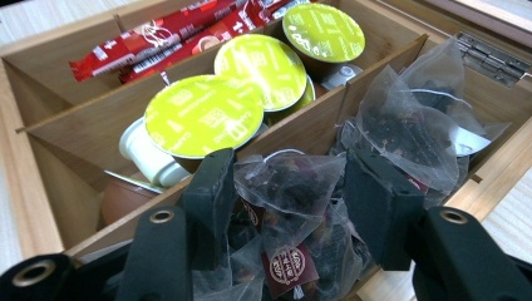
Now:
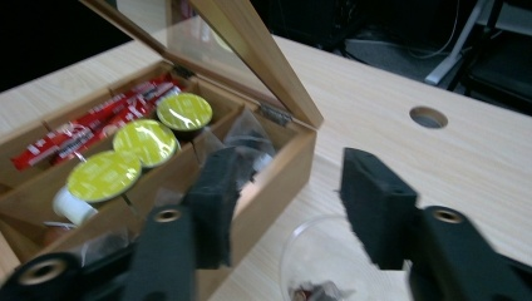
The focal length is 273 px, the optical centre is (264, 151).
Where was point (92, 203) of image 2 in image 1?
[182, 160]
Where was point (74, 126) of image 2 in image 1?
[157, 27]
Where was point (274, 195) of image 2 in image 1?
hidden
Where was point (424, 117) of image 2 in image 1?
out of view
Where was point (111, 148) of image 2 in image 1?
[210, 71]
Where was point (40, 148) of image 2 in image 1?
[110, 54]
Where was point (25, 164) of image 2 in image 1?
[87, 75]
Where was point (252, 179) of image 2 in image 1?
[475, 177]
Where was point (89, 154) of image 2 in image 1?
[177, 75]
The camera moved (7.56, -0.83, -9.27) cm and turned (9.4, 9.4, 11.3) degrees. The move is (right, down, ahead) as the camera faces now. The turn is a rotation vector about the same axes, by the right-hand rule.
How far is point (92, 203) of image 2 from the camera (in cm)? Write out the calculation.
Same point in image 1: (182, 160)
Lens distortion: small
Without the rotation = (182, 160) rotated by (-9.4, -9.4, -11.3) degrees = (136, 230)
Parallax in x = 136 - 92 = 44 px
Pixels from centre = 136 - 264 = -128 px
Depth = (focal length · move right - pixels from centre · move ahead) / parallax = (273 · 7.56 - (-128) · (-9.27)) / 44 = (2063.88 - 1186.56) / 44 = 877.32 / 44 = 19.9 cm
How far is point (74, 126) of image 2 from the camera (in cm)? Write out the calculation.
Same point in image 1: (157, 27)
Lens distortion: small
Without the rotation = (157, 27) rotated by (-9.4, -9.4, -11.3) degrees = (90, 97)
Parallax in y = 97 - 126 = -29 px
Pixels from centre = 97 - 151 = -54 px
Depth = (focal length · move down - pixels from centre · move ahead) / parallax = (273 · (-0.83) - (-54) · (-9.27)) / (-29) = (-226.59 - 500.58) / (-29) = -727.17 / (-29) = 25.1 cm
